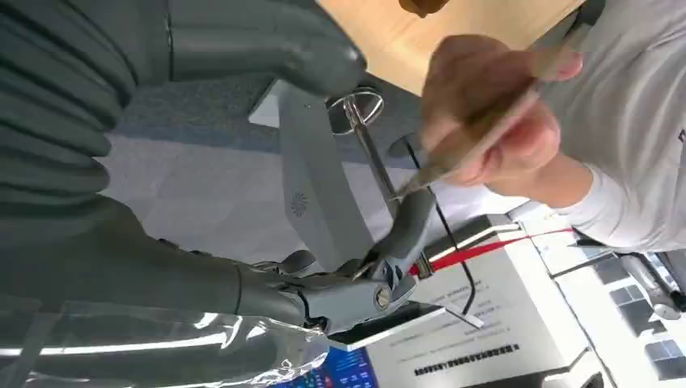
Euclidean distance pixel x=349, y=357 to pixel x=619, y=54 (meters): 7.216
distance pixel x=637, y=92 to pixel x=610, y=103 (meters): 0.041
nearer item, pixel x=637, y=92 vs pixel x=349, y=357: pixel x=637, y=92
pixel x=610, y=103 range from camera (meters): 0.633
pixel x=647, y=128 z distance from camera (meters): 0.592
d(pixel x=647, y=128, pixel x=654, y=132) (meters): 0.011
